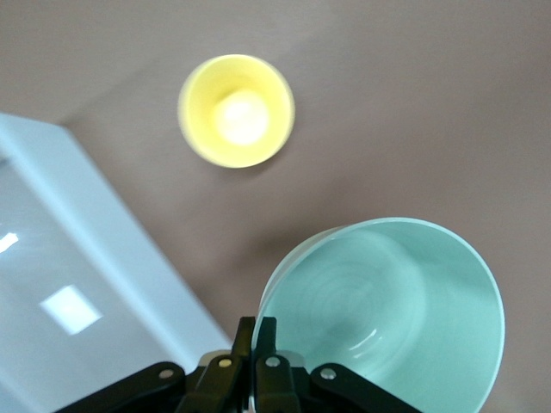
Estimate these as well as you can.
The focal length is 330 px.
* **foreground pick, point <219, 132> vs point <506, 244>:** point <219, 132>
